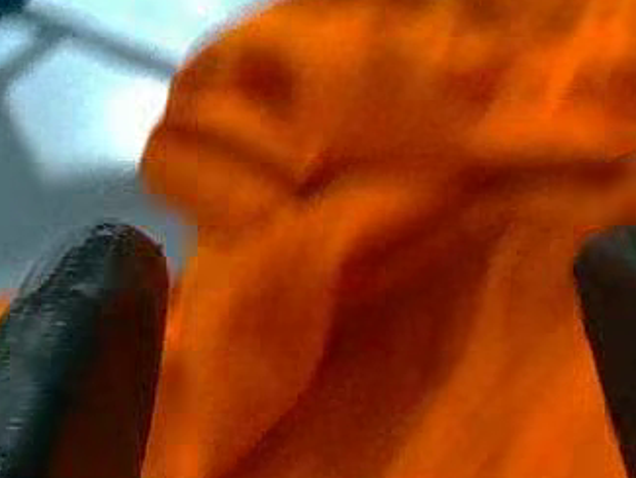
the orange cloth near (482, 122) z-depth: 7.5 in
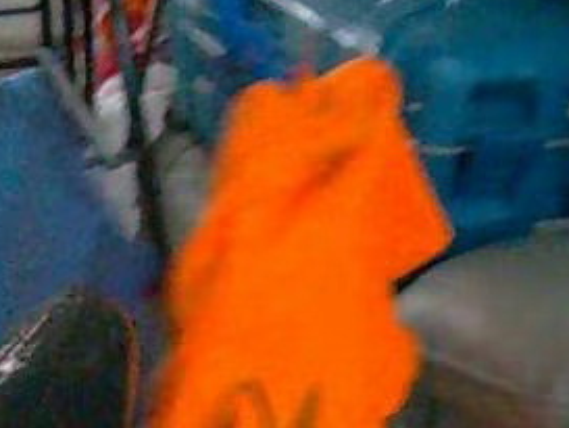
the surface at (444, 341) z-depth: 22.0 in
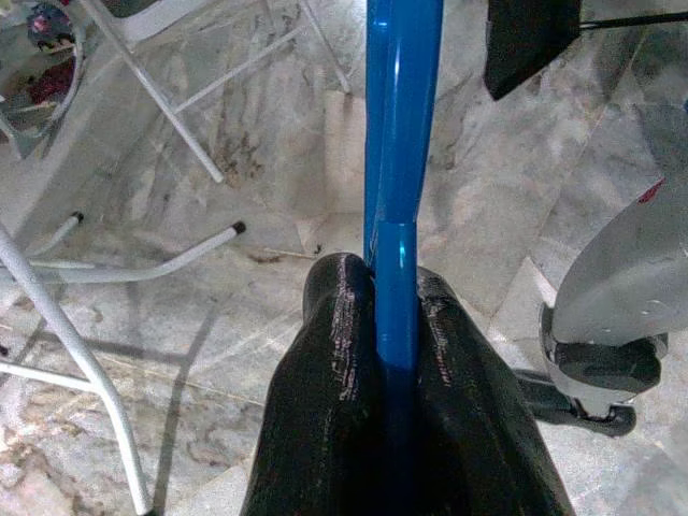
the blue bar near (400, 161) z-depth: 2.5 in
